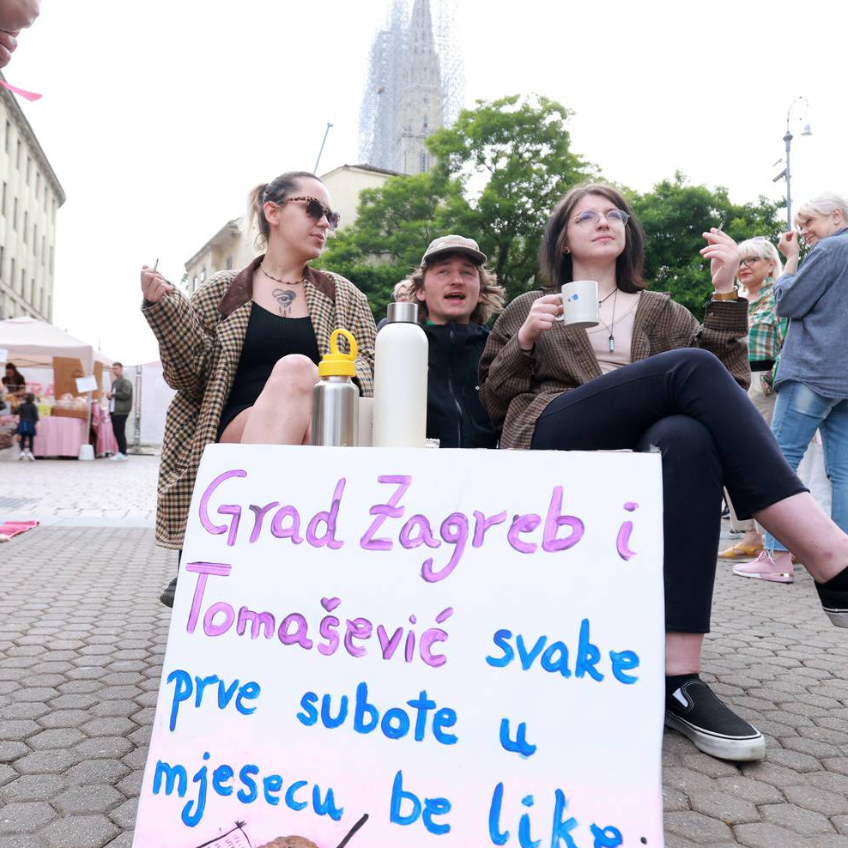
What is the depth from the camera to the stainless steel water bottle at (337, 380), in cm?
192.8
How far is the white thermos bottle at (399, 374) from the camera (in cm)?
189.7
